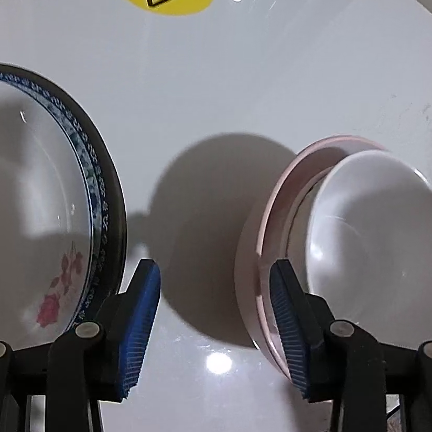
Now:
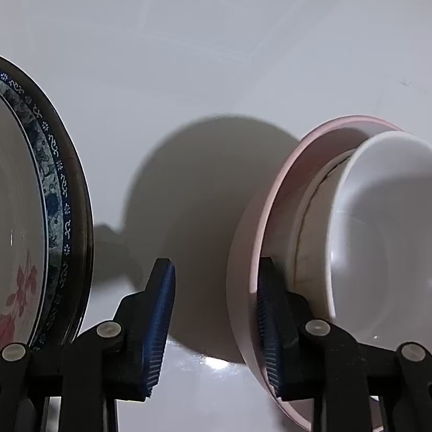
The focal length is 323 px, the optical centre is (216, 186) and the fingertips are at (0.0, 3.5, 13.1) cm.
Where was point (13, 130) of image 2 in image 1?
[58, 139]
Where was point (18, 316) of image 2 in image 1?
[63, 295]
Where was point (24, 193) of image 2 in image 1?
[67, 192]
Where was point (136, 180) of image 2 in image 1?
[158, 185]
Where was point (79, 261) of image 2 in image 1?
[116, 249]
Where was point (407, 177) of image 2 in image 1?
[383, 191]
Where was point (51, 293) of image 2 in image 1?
[91, 275]
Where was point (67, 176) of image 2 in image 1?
[105, 179]
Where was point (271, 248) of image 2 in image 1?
[269, 251]
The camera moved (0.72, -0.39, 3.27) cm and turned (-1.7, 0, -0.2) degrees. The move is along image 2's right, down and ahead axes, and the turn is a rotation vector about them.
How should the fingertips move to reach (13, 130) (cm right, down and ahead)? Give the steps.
Same point in image 1: (58, 139)
Lens distortion: too large to triangulate
Estimated depth ≈ 12.8 cm
Right of the camera ≈ -9.5 cm
Down from the camera ≈ -2.6 cm
Offset = (right, down, depth) - fingertips = (-9.5, -2.6, 12.8) - (0.0, 3.5, 13.1) = (-9.5, -6.1, -0.3) cm
If I closed now, would that point be between the fingertips? no
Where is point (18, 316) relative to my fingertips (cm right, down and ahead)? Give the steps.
Same point in image 1: (63, 295)
Lens distortion: too large to triangulate
Estimated depth ≈ 11.3 cm
Right of the camera ≈ -8.6 cm
Down from the camera ≈ 5.7 cm
Offset = (right, down, depth) - fingertips = (-8.6, 5.7, 11.3) - (0.0, 3.5, 13.1) = (-8.6, 2.2, -1.8) cm
If I closed now, would that point be between the fingertips? no
